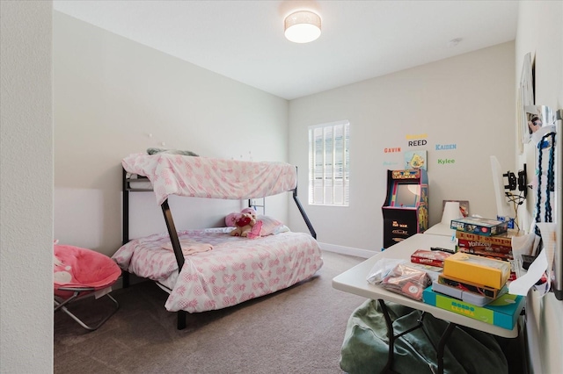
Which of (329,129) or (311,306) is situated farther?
(329,129)

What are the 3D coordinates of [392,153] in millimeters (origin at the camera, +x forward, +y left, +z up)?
(3768, -1575, 479)

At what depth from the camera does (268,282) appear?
2.63 meters

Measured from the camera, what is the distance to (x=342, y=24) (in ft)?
8.57

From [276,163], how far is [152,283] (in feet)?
6.61

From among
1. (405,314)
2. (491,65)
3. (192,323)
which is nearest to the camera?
(405,314)

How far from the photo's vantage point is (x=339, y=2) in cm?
230

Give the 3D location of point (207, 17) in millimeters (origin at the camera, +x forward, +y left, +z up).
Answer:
(2520, 703, 1602)

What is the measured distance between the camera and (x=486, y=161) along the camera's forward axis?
10.1 ft

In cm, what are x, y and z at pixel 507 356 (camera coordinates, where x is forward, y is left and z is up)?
(153, -129, -97)

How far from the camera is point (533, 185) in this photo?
42.2 inches

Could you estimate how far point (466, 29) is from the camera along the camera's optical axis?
2713 mm

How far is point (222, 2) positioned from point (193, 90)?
1.49 meters

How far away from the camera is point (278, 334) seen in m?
2.03

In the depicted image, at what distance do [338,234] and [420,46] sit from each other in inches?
110

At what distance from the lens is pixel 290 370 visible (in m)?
1.65

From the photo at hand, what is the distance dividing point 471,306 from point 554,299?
0.21 metres

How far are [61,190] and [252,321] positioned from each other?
2201 millimetres

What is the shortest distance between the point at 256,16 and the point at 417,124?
2.43 metres

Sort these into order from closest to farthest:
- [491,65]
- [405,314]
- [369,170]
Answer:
[405,314] → [491,65] → [369,170]

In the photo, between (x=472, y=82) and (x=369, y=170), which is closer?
(x=472, y=82)

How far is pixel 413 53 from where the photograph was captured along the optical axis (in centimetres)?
320

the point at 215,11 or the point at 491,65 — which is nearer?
the point at 215,11
